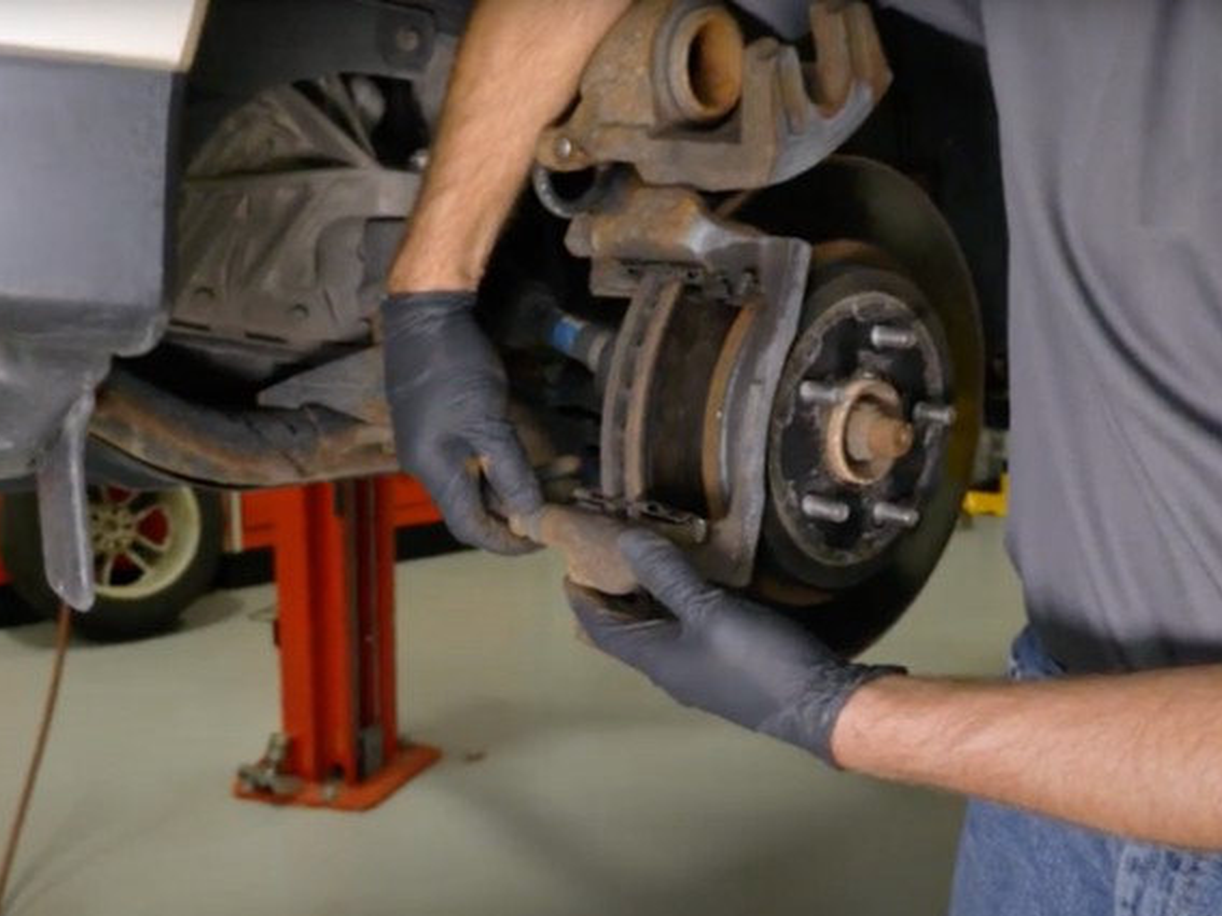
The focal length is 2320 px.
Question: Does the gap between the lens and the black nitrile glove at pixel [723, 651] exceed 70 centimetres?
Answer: yes

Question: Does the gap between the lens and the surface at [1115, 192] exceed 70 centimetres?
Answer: yes

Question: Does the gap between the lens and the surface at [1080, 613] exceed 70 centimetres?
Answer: yes

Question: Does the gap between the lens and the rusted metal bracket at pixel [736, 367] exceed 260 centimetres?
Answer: no

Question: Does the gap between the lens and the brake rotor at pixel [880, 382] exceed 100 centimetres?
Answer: yes

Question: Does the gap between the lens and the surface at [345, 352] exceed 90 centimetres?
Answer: yes

